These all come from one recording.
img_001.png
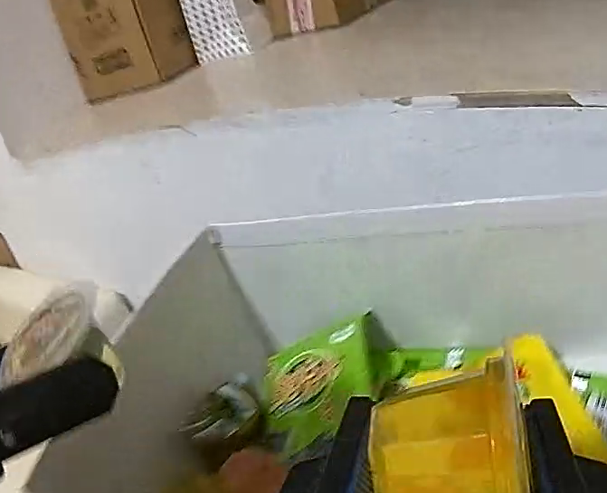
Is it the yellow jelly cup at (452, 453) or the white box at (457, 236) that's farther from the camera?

The white box.

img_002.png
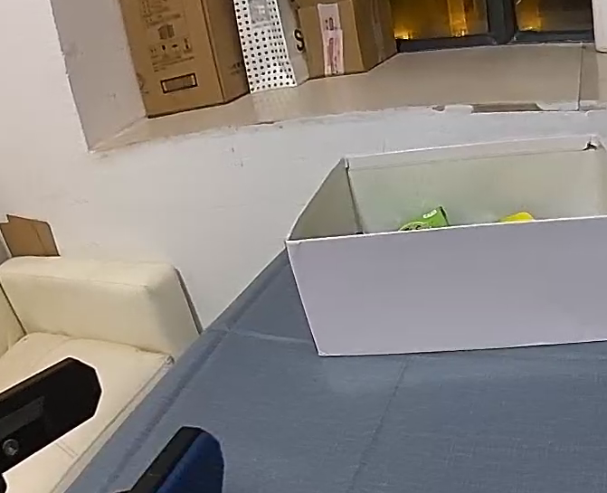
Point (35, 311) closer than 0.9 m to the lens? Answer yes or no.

No.

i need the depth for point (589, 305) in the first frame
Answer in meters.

~0.283 m.

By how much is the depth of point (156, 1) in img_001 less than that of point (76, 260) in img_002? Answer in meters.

0.468 m.

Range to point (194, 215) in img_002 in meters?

~1.009 m.

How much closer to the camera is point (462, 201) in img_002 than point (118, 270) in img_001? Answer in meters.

0.239 m.

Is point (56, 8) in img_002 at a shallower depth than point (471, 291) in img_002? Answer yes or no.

No.

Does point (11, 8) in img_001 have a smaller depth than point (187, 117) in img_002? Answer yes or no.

Yes.

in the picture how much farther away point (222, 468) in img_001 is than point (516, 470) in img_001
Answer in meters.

~0.219 m.

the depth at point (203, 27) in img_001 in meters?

~0.814 m.

